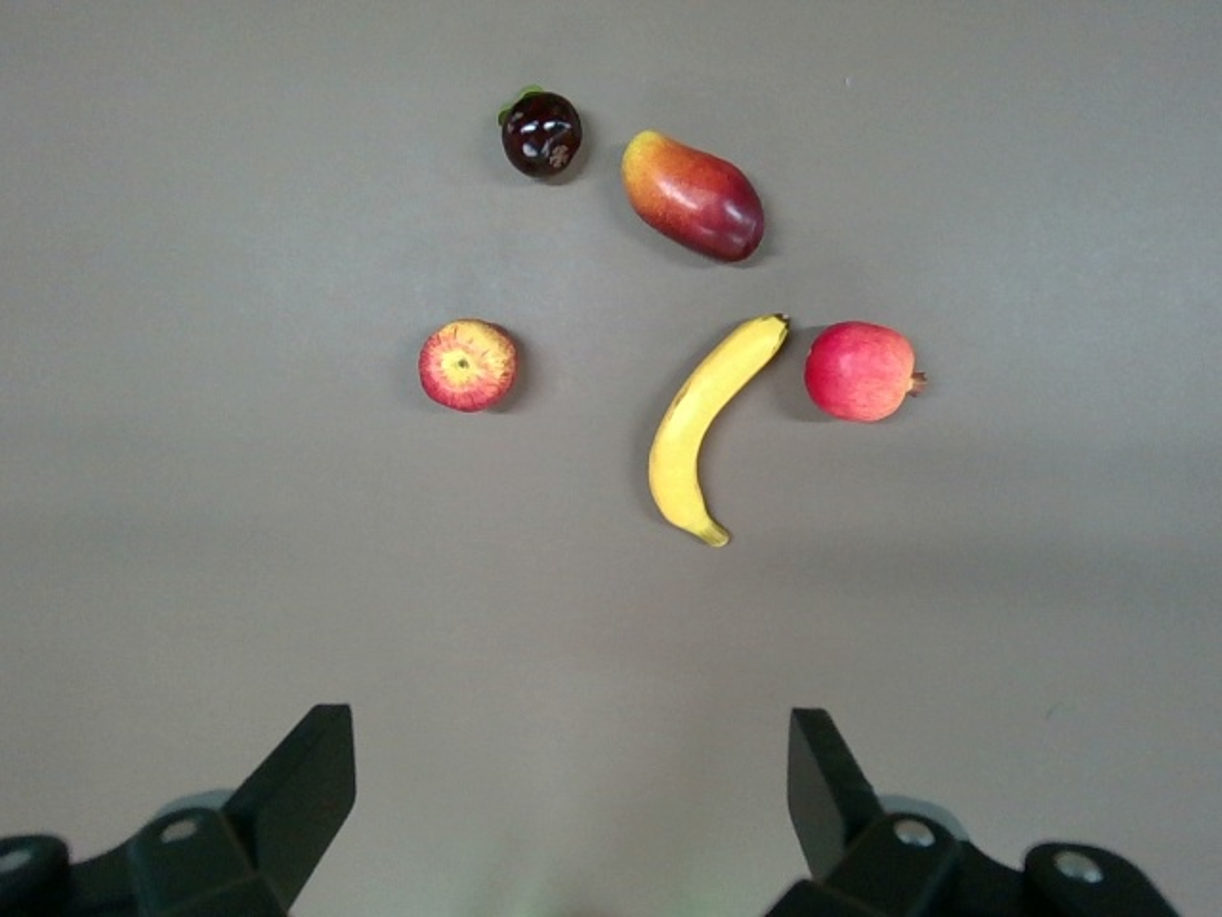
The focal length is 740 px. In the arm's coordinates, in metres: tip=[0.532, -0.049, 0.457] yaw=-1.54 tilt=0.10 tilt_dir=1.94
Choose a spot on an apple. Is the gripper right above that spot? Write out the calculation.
Apple: at (468, 358)
Where the gripper would land: (653, 480)
Error right in the picture: about -0.136 m
Error up in the picture: about 0.097 m
Picture right, in the arm's axes = (cos(yaw), sin(yaw)) = (cos(-1.54), sin(-1.54)) = (0.031, -1.000)
Picture up, in the arm's axes = (-sin(yaw), cos(yaw)) = (1.000, 0.031)
Move = error right * picture right + error up * picture up = -0.136 * (0.031, -1.000) + 0.097 * (1.000, 0.031) = (0.093, 0.139) m
Goal = tip + move = (0.532, -0.049) + (0.093, 0.139) = (0.625, 0.090) m
Distance to move = sqrt(0.093^2 + 0.139^2) = 0.167 m
Lined up (within 0.02 m)? 0.167 >= 0.02, so no
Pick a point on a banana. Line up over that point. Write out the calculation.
Banana: at (749, 348)
Where the gripper would land: (653, 480)
Error right in the picture: about 0.074 m
Error up in the picture: about 0.101 m
Picture right, in the arm's axes = (cos(yaw), sin(yaw)) = (cos(-1.54), sin(-1.54)) = (0.031, -1.000)
Picture up, in the arm's axes = (-sin(yaw), cos(yaw)) = (1.000, 0.031)
Move = error right * picture right + error up * picture up = 0.074 * (0.031, -1.000) + 0.101 * (1.000, 0.031) = (0.103, -0.071) m
Goal = tip + move = (0.532, -0.049) + (0.103, -0.071) = (0.635, -0.120) m
Distance to move = sqrt(0.103^2 + (-0.071)^2) = 0.125 m
Lined up before moving (within 0.02 m)? 0.125 >= 0.02, so no
